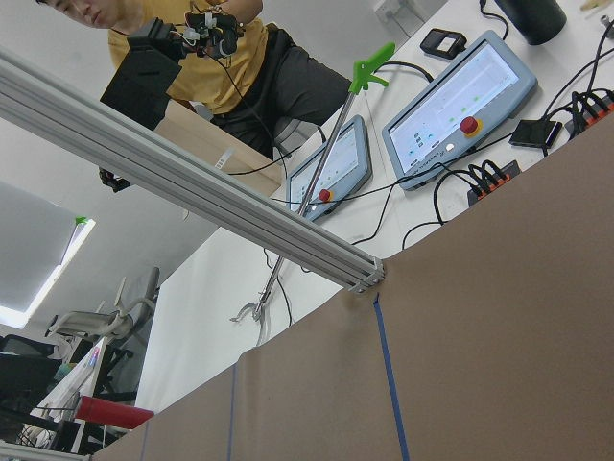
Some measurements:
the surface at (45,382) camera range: 202.8 cm
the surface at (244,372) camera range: 88.9 cm
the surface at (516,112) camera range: 76.3 cm
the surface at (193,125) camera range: 123.8 cm
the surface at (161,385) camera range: 142.6 cm
